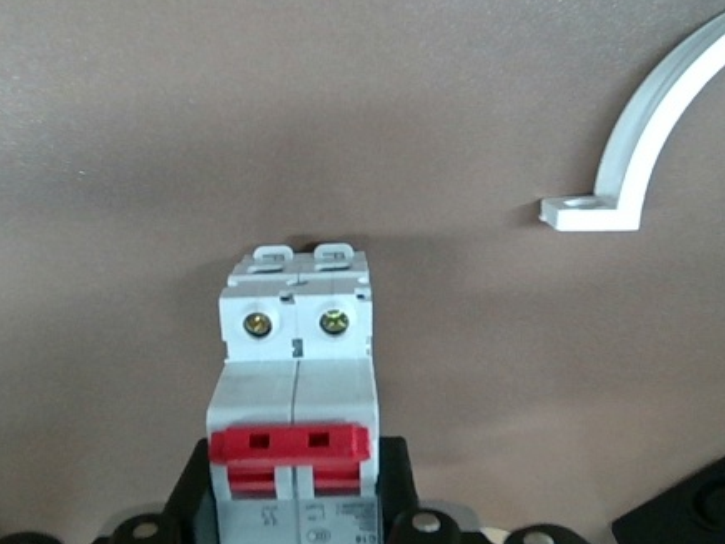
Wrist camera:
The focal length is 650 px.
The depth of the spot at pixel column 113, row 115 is 183 mm.
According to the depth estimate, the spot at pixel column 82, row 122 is 184 mm from the camera.
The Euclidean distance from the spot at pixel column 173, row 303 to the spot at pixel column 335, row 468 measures 91 mm.
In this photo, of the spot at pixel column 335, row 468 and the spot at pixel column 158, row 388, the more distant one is the spot at pixel column 158, row 388.
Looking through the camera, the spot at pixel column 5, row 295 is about 202 mm away.
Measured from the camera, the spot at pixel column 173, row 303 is 202 mm away.
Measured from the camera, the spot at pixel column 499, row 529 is 225 mm away.
